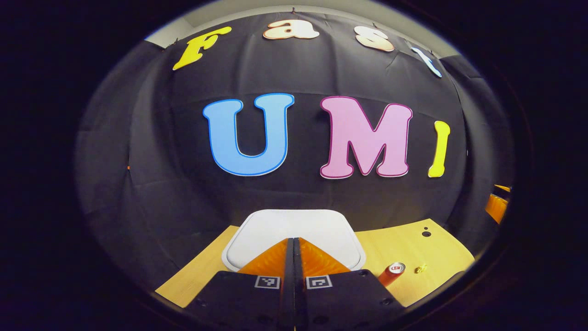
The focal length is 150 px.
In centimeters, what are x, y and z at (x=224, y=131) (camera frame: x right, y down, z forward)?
(-24.1, -15.2, 45.4)

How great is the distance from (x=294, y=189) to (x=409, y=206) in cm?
56.9

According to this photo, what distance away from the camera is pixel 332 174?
1.611 feet

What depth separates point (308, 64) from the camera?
37.3cm

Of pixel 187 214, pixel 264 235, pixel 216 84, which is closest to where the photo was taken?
pixel 264 235

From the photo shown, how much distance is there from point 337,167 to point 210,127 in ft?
1.586

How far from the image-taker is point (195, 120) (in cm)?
44.7

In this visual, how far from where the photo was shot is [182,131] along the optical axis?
18.32 inches

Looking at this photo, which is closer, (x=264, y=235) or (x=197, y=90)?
(x=264, y=235)

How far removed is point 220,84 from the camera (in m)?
0.398

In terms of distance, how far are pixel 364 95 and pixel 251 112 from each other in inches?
14.98

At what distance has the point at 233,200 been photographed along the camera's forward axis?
570mm

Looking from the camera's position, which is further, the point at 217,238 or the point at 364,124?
the point at 217,238

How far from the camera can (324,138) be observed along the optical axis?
454 millimetres

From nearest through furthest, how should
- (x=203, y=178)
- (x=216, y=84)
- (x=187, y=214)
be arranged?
(x=216, y=84) < (x=203, y=178) < (x=187, y=214)

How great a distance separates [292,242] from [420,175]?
640 millimetres

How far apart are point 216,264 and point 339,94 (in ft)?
2.656

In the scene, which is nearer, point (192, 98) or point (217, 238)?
point (192, 98)

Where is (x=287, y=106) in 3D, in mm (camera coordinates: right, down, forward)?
(-22, -224, 422)

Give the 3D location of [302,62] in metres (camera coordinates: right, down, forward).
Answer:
(0.026, -0.412, 0.370)

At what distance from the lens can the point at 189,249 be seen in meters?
0.555

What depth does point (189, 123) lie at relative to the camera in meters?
0.452

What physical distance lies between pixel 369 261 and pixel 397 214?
30.1 centimetres
